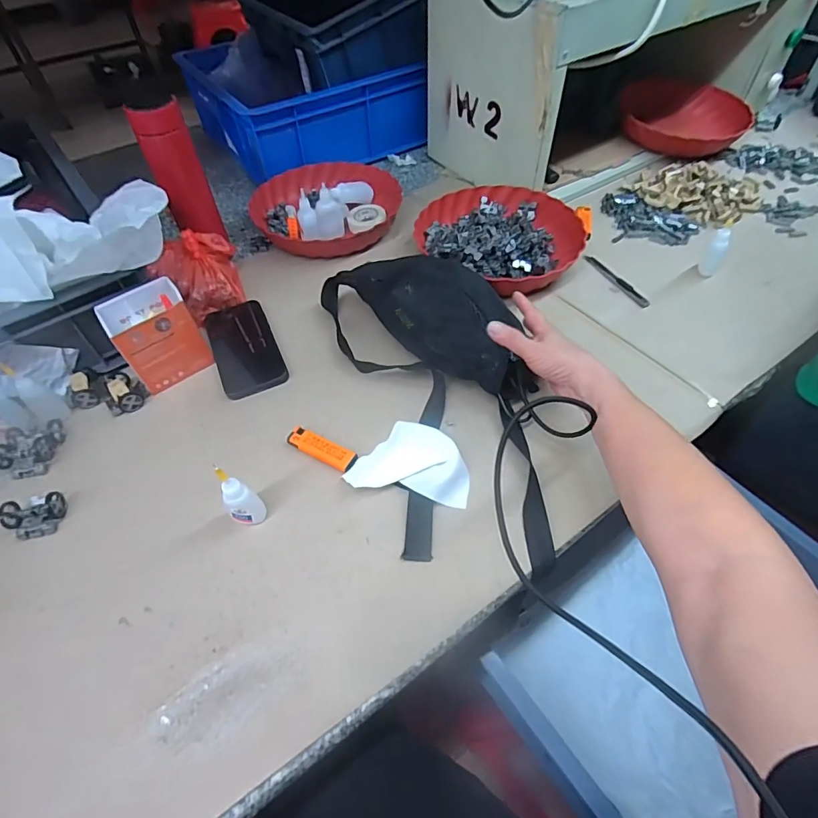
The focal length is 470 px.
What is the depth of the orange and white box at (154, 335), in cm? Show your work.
Edge pixels: (130, 290), (183, 380)
Real size ≈ 12.7 cm
Apparent size = √((183 − 130)² + (380 − 290)²) = 104 px
Depth = focal length × real size ÷ apparent size = 470 × 12.7 ÷ 104 = 57.4 cm
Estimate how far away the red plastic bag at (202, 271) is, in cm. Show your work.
Edge pixels: (172, 240), (236, 305)
Real size ≈ 12.7 cm
Apparent size = √((236 − 172)² + (305 − 240)²) = 91 px
Depth = focal length × real size ÷ apparent size = 470 × 12.7 ÷ 91 = 65.6 cm
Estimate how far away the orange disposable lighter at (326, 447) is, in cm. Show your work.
Edge pixels: (290, 433), (353, 465)
Real size ≈ 7.7 cm
Apparent size = √((353 − 290)² + (465 − 433)²) = 71 px
Depth = focal length × real size ÷ apparent size = 470 × 7.7 ÷ 71 = 51.0 cm
